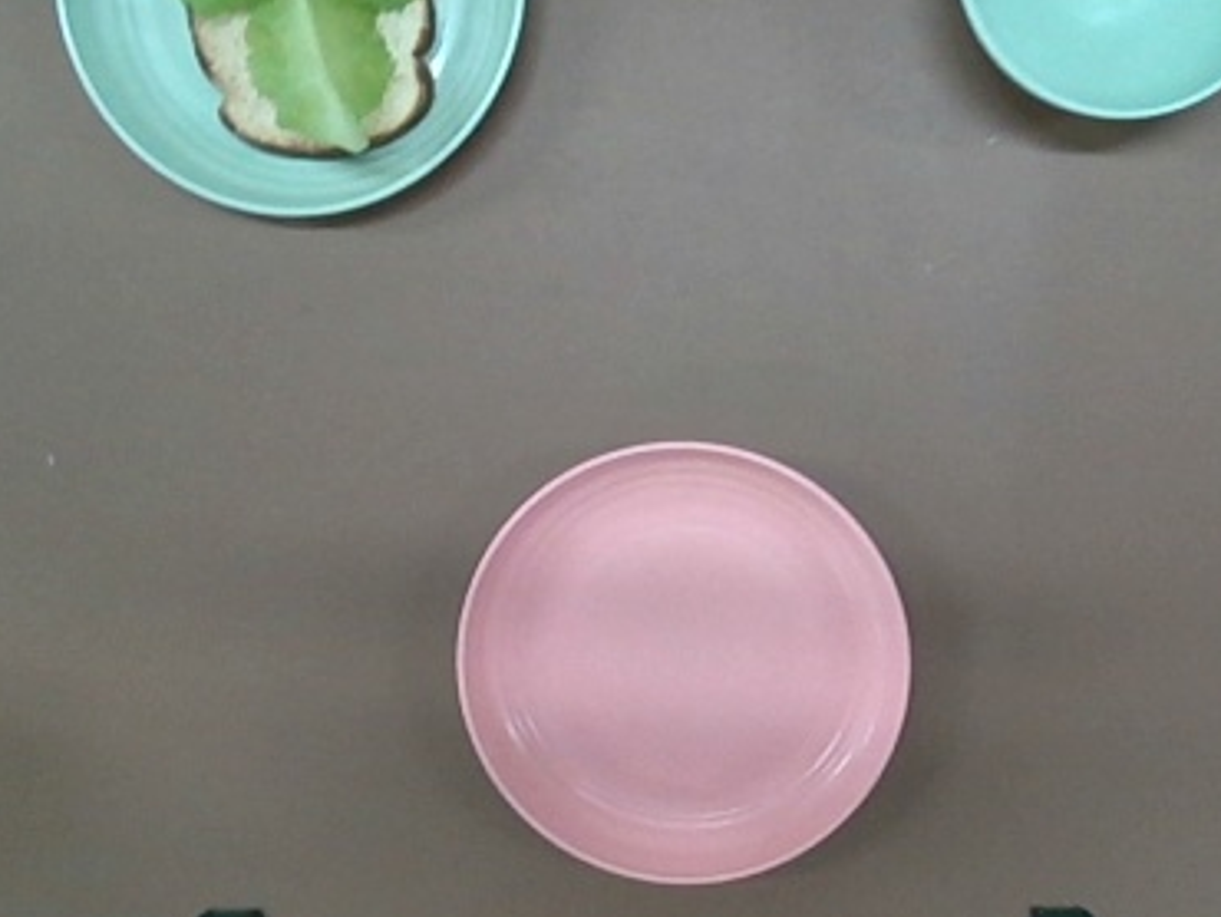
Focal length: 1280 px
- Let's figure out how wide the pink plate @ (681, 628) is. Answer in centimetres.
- roughly 19.8 cm
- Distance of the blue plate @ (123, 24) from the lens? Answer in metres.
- It's roughly 0.546 m from the lens.
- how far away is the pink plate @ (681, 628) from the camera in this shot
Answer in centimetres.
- Maybe 57.8 cm.
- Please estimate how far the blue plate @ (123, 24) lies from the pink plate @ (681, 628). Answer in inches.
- About 14.0 in, straight-line.
